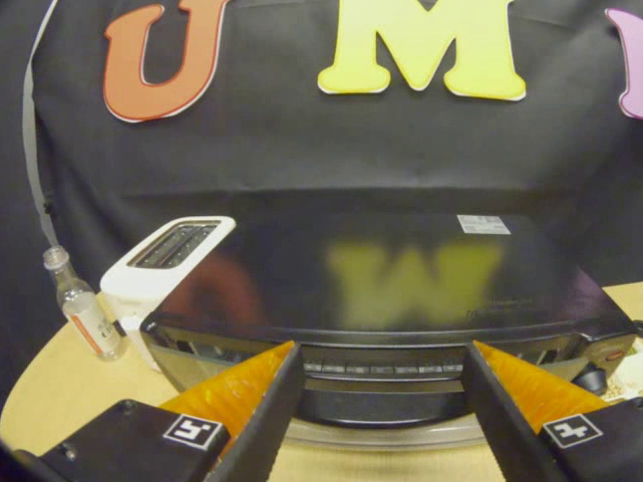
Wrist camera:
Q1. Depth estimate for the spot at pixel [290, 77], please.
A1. About 463 mm

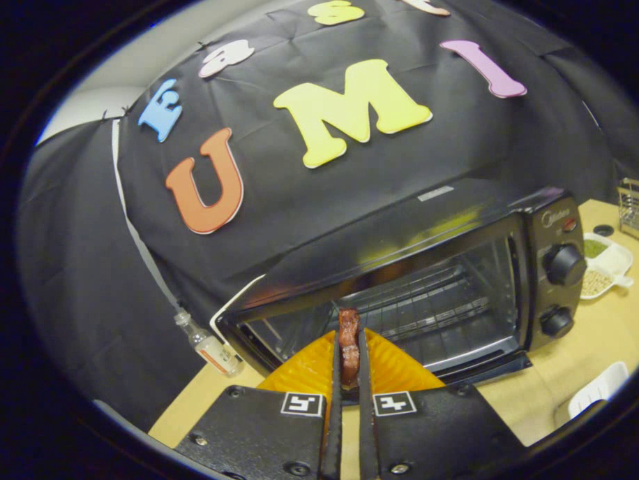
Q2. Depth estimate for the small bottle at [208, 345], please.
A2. About 372 mm

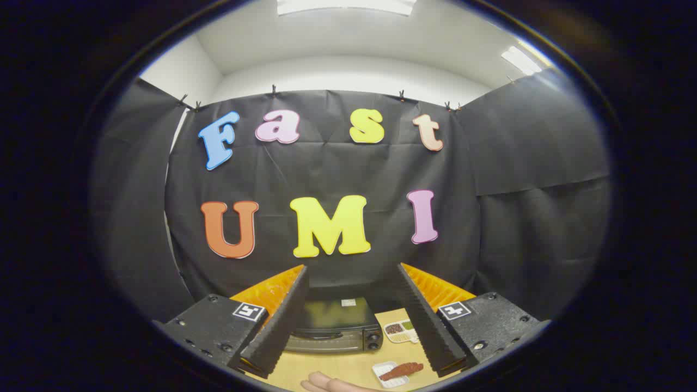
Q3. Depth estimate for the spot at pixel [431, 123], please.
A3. About 957 mm

